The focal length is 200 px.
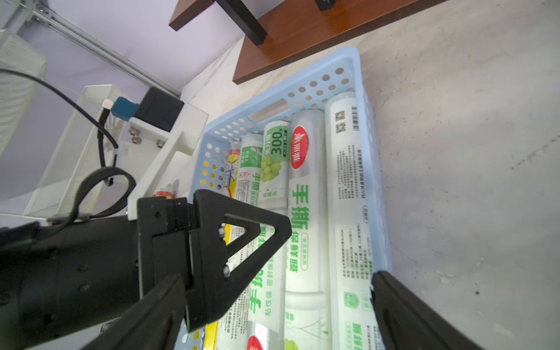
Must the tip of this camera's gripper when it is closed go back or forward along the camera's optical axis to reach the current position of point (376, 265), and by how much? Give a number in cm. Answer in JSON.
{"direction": "forward", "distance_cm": 2.8}

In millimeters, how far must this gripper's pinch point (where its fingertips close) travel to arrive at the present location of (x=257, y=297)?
134

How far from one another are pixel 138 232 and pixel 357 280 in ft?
0.499

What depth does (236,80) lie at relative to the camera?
464 millimetres

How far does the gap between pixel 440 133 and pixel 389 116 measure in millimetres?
52

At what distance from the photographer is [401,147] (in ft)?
0.677

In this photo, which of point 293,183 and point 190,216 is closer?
point 190,216

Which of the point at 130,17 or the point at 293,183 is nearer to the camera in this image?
the point at 293,183

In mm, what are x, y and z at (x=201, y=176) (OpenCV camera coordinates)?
(-118, 7, 310)

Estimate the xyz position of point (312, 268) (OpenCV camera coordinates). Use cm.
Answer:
(3.3, 8.5, 18.3)

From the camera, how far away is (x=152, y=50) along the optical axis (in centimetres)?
61.7

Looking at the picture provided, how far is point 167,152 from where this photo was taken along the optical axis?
0.141m

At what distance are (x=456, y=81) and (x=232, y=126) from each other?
0.891 feet

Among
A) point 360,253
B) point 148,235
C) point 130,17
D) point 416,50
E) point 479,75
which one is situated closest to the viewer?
point 148,235

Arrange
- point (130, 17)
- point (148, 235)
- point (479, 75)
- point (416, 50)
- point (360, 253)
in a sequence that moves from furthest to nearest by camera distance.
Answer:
point (130, 17), point (416, 50), point (479, 75), point (360, 253), point (148, 235)

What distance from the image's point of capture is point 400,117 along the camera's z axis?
0.708ft

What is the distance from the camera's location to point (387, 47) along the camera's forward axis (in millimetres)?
251

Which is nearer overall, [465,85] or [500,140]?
[500,140]

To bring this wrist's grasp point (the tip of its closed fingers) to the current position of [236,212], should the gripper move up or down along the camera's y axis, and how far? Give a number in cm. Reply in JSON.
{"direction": "up", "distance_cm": 2.4}

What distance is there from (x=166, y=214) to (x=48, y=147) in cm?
66.3

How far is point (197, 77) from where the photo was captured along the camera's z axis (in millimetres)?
687

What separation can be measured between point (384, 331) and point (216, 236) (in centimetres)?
9.6

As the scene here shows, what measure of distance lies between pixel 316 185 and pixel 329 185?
0.014m

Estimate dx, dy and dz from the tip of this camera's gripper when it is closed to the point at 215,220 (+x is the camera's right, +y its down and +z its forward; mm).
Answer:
(-40, -21, 31)

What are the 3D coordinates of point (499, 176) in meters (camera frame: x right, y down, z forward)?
(0.177, 0.004, 0.156)

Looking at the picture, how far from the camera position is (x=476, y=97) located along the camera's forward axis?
17.9cm

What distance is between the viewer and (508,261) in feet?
0.460
